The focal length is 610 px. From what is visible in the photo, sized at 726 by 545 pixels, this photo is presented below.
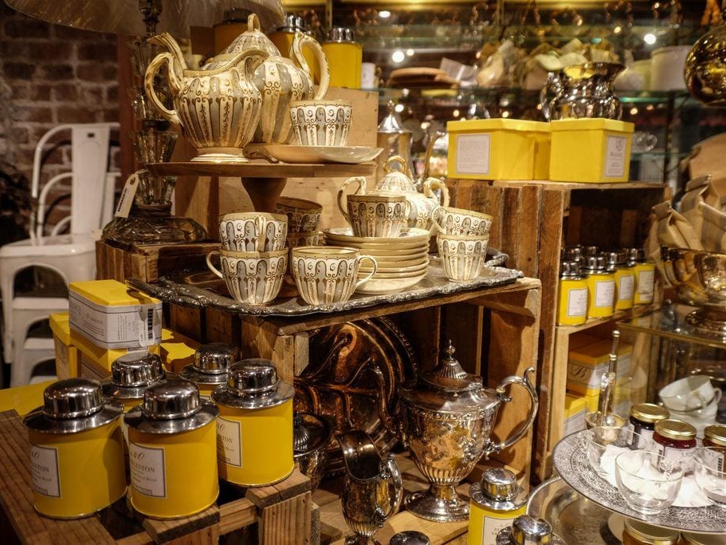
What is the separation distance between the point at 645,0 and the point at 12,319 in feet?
9.59

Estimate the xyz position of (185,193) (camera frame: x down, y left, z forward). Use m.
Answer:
(-0.18, 0.40, 1.37)

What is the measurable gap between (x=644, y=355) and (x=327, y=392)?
0.79 m

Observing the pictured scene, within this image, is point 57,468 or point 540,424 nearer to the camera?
point 57,468

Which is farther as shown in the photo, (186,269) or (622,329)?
(622,329)

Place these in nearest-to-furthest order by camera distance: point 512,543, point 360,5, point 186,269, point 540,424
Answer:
1. point 512,543
2. point 186,269
3. point 540,424
4. point 360,5

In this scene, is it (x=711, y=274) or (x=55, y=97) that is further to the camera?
(x=55, y=97)

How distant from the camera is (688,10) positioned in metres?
2.41

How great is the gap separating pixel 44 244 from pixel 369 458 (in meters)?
2.03

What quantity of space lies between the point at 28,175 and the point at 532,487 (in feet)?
8.89

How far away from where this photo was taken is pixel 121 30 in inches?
50.2

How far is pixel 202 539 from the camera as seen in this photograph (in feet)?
2.38

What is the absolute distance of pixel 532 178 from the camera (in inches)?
59.0

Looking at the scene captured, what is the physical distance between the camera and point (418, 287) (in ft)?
3.43

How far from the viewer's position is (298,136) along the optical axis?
37.4 inches

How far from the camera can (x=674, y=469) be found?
1.09 meters

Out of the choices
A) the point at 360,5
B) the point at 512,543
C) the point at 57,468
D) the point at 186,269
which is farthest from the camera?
the point at 360,5

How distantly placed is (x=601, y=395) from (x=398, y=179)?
2.37 ft

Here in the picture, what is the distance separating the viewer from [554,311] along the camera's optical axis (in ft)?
4.42

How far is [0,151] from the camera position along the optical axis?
288cm

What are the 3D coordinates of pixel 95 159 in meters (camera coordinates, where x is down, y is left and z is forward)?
(-0.52, 1.23, 2.82)

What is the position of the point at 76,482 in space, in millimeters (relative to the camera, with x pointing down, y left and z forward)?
(248, 340, 727)

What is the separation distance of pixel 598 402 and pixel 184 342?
40.8 inches
